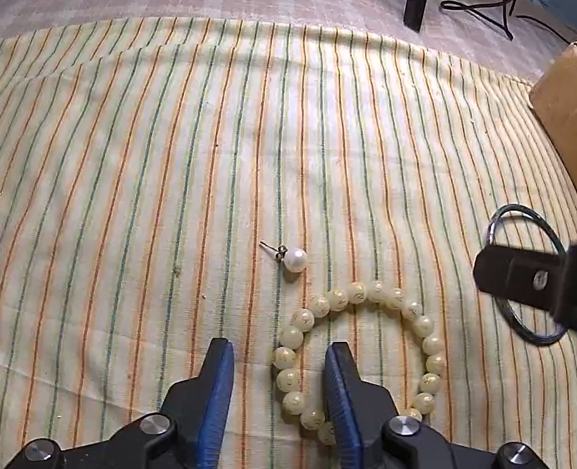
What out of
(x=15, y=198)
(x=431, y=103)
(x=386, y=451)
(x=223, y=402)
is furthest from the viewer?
(x=431, y=103)

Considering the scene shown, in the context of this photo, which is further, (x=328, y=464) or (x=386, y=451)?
(x=328, y=464)

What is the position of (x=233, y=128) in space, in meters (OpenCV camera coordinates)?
(-0.024, -0.047, 0.165)

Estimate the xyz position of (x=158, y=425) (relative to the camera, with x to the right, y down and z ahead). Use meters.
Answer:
(-0.027, 0.040, 0.071)

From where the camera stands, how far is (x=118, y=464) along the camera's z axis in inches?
2.27

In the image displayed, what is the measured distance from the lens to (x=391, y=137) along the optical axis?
18.1cm

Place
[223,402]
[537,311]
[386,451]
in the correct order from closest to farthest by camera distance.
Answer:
[386,451] → [223,402] → [537,311]

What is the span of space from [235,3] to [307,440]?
24.9 centimetres

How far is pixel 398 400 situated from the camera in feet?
0.401

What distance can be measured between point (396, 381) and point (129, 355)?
9.1cm

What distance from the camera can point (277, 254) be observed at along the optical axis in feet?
0.459

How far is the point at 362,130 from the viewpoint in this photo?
0.586 ft

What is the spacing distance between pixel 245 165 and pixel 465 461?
131 mm

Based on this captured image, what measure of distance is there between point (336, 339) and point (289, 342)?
0.017 meters

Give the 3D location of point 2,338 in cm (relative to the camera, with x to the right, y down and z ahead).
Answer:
(-9.9, 3.5, 10.3)

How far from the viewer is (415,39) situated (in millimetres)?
245

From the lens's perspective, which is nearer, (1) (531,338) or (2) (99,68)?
(1) (531,338)

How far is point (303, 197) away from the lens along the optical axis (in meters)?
0.154

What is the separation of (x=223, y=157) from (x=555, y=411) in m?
0.186

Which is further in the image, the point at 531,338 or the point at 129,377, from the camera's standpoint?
the point at 531,338

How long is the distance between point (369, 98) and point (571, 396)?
182mm

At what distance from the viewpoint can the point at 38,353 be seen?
105 millimetres

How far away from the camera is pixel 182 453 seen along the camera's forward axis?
0.066m
